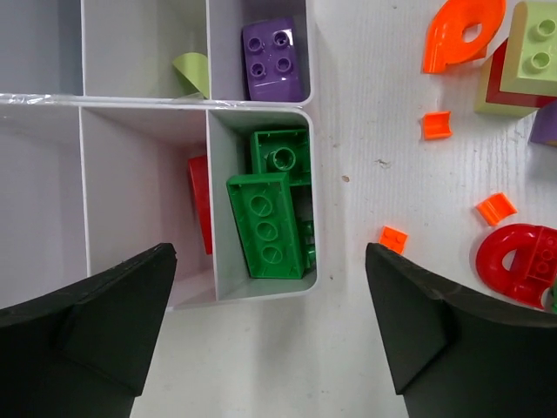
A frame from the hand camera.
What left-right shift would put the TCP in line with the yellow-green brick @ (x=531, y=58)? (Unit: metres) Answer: right 0.129
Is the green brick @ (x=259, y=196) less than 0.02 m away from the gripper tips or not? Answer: no
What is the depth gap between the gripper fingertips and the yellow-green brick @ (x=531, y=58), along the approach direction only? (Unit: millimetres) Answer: 81
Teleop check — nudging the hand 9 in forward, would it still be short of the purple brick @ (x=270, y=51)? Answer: no
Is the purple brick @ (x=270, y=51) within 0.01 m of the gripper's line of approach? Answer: no
